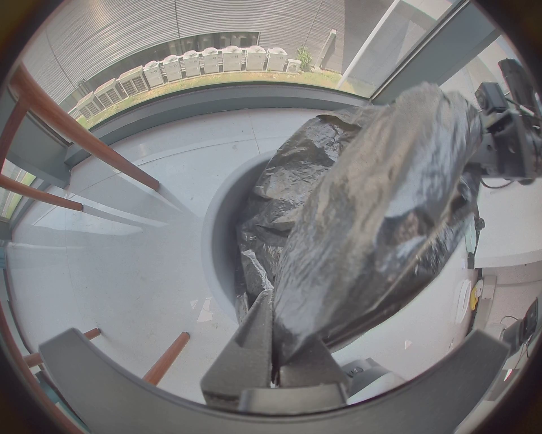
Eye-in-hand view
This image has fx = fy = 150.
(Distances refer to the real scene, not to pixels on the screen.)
The distance from pixel x=174, y=122 to pixel x=376, y=101 is 90.3 centimeters.
The segment joining pixel x=194, y=191 and pixel x=199, y=268 has a length of 19.9 centimeters.
The depth at pixel x=174, y=122 is 38.4 centimeters.
The camera's distance to pixel x=376, y=101 comes out to 51.0 centimeters.
Along the camera's viewing axis, pixel x=149, y=274 is 30.3 centimeters out.
From the look of it, pixel x=167, y=232 is 33.2 centimeters from the camera.
The z-distance from the camera to pixel x=199, y=268 is 33.5 centimeters.
